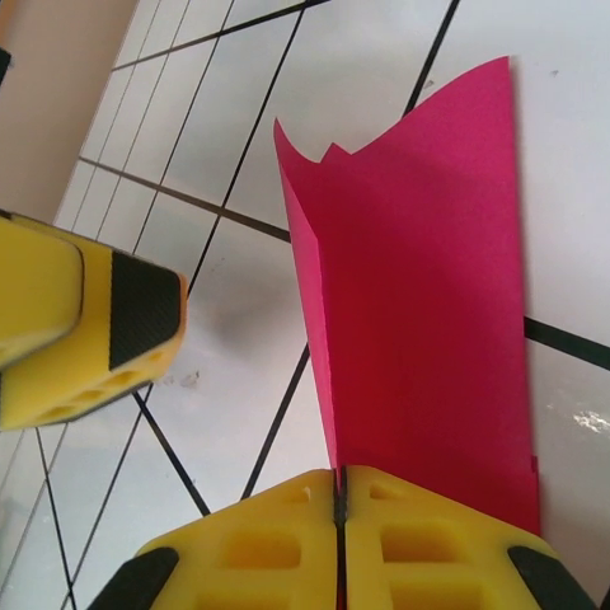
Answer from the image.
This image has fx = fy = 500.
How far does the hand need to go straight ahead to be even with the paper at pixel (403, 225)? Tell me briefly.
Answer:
0.062 m or so.
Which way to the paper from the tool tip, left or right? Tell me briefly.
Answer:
Right, I think.
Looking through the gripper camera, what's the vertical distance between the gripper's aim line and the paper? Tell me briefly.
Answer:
That's 0.033 m up, gripper frame.
